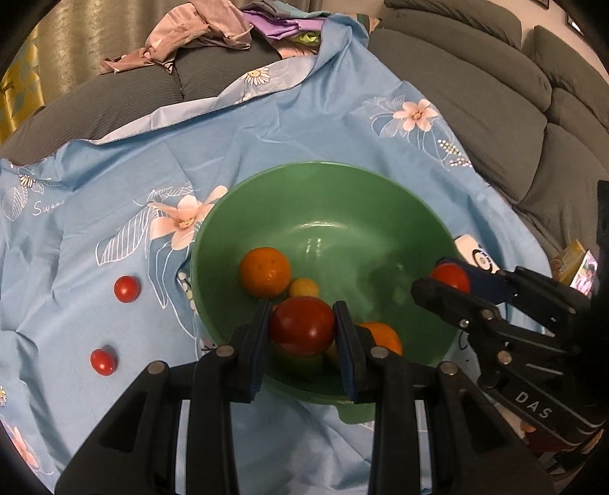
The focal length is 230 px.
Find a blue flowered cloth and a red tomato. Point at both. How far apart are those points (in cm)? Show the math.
Blue flowered cloth: pixel (123, 203), depth ~ 26.4 cm
Red tomato: pixel (301, 322), depth ~ 9.7 cm
Gap in the image plane ~ 28.5 cm
Depth gap = 26.4 - 9.7 = 16.7 cm
Distance = sqrt(gap in the image plane**2 + depth gap**2) = sqrt(28.5**2 + 16.7**2) = 33.0 cm
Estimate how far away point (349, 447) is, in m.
0.13
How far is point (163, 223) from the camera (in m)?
0.21
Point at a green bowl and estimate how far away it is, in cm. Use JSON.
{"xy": [352, 231], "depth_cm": 25.3}
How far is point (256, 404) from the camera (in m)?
0.13
